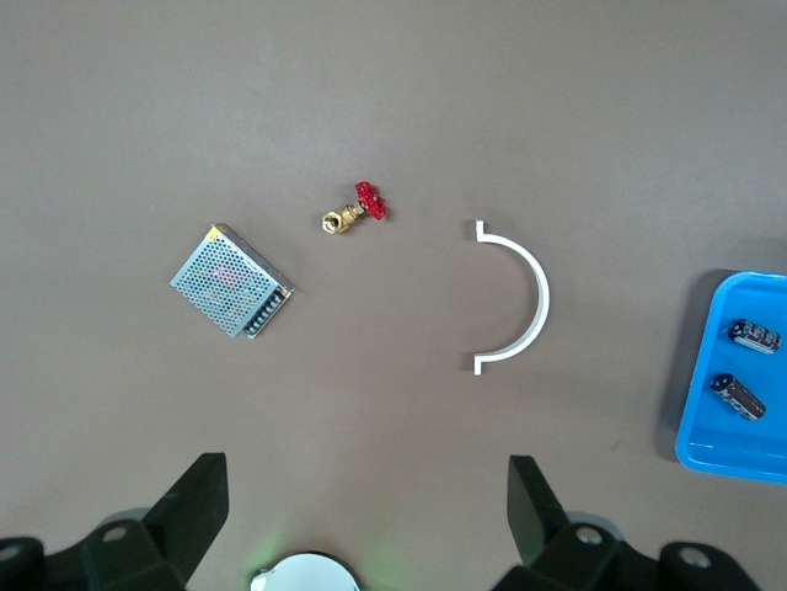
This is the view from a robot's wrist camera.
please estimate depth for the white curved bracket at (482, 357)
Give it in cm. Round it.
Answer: 61 centimeters.
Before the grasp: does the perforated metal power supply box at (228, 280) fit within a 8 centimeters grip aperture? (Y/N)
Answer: N.
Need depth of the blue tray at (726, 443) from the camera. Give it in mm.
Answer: 633 millimeters.
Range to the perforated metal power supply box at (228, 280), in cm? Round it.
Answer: 61 centimeters.
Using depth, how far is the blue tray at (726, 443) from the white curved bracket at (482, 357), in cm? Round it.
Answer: 35 centimeters.
